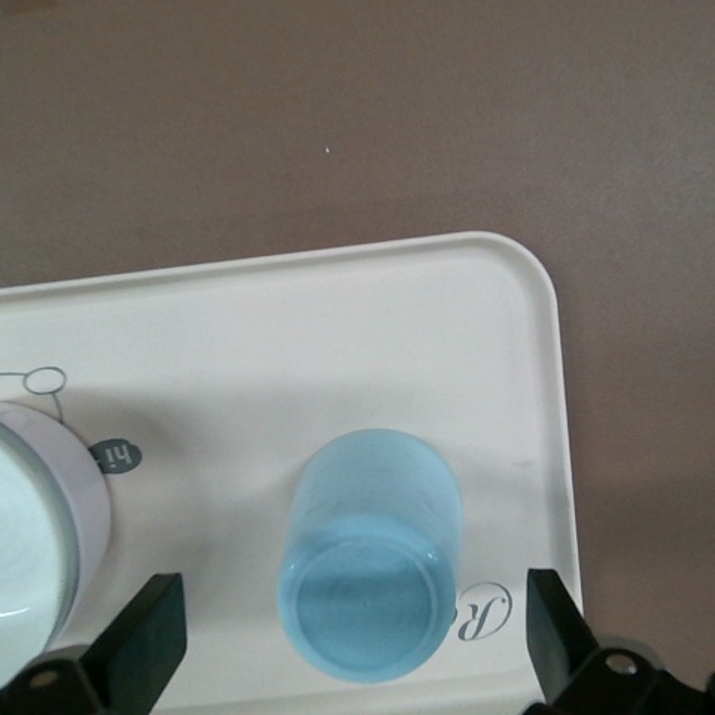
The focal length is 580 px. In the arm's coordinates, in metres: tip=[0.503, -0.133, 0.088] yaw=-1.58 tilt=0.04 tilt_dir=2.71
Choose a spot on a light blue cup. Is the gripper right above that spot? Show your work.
Light blue cup: pixel (368, 559)
Going straight down, the gripper lands at: (358, 582)
Gap right in the picture ≈ 0.003 m
Gap up in the picture ≈ 0.007 m
Picture right, in the arm's axes = (cos(yaw), sin(yaw)) = (cos(-1.58), sin(-1.58)) = (-0.009, -1.000)
Picture up, in the arm's axes = (-sin(yaw), cos(yaw)) = (1.000, -0.009)
Move = gap right × picture right + gap up × picture up = 0.003 × (-0.009, -1.000) + 0.007 × (1.000, -0.009) = (0.007, -0.003) m
New position = tip + move = (0.503, -0.133) + (0.007, -0.003) = (0.510, -0.136) m
Length of the move = √(0.007² + (-0.003)²) = 0.008 m
Lined up (within 0.02 m)? 0.008 < 0.02, so yes
